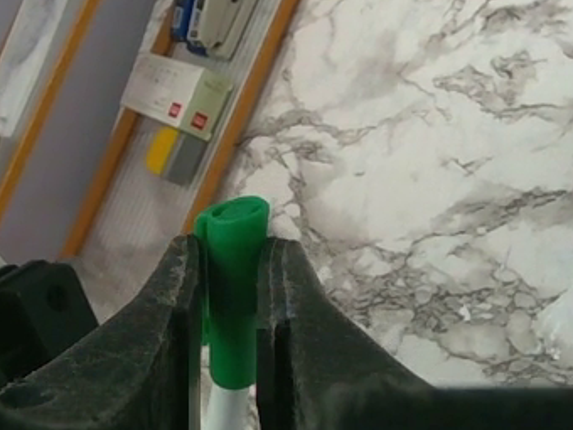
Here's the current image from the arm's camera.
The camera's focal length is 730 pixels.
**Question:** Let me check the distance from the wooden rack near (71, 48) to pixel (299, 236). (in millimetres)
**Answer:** 216mm.

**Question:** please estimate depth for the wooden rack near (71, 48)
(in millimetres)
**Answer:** 526mm.

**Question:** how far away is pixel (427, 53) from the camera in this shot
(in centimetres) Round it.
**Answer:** 48cm.

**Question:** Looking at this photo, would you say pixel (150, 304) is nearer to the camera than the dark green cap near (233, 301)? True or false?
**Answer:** True.

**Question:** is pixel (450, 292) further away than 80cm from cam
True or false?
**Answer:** False.

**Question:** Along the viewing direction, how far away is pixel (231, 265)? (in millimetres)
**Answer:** 140mm.

